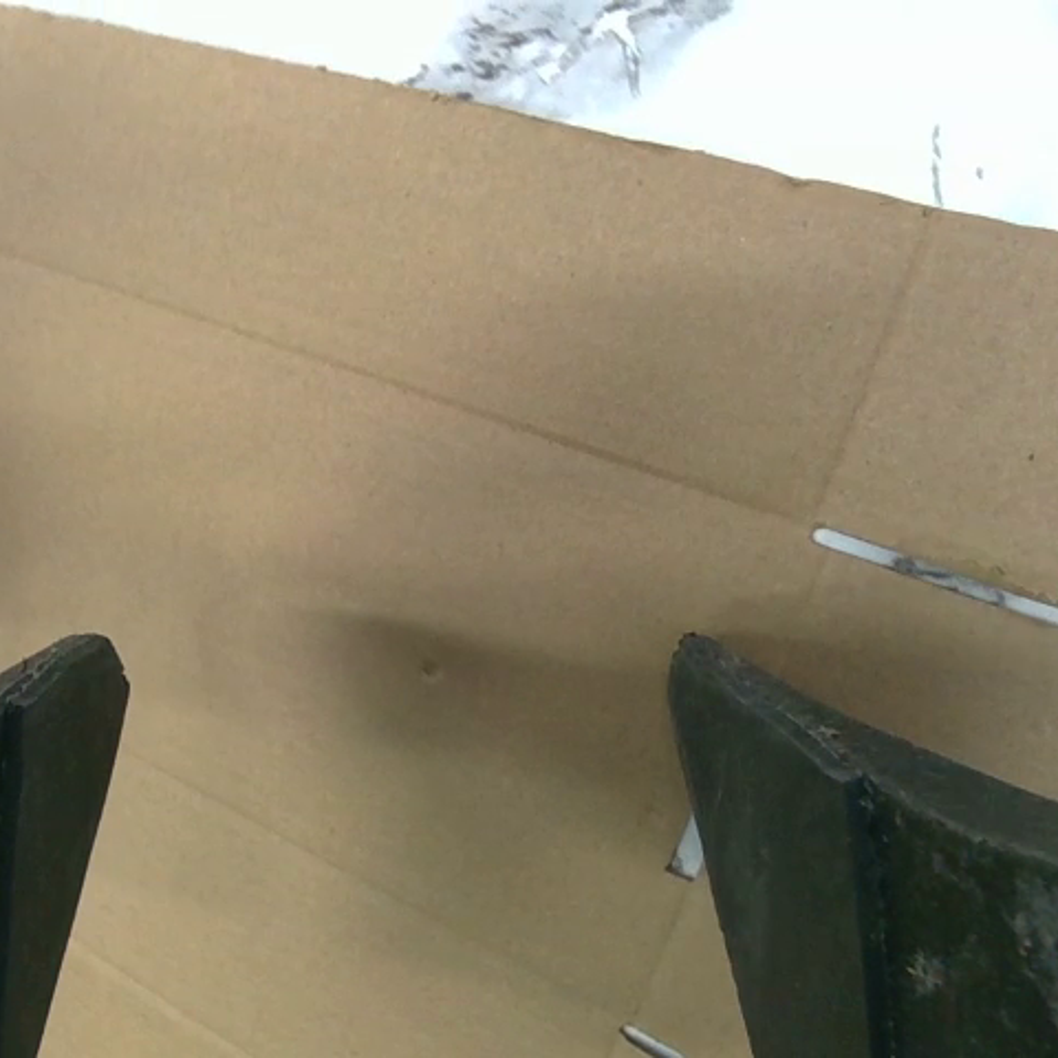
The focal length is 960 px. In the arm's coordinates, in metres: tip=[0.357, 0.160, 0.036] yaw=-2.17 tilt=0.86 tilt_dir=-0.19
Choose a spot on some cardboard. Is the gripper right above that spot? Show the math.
Cardboard: at (437, 375)
Spot straight below the gripper: (451, 629)
Error right in the picture ≈ -0.001 m
Error up in the picture ≈ 0.044 m
Picture right, in the arm's axes = (cos(yaw), sin(yaw)) = (cos(-2.17), sin(-2.17)) = (-0.564, -0.826)
Picture up, in the arm's axes = (-sin(yaw), cos(yaw)) = (0.826, -0.564)
Move = error right × picture right + error up × picture up = -0.001 × (-0.564, -0.826) + 0.044 × (0.826, -0.564) = (0.037, -0.024) m
Target = tip + move = (0.357, 0.160) + (0.037, -0.024) = (0.394, 0.136) m
Distance to move = √(0.037² + (-0.024)²) = 0.044 m
Lined up (within 0.02 m)? 0.044 ≥ 0.02, so no
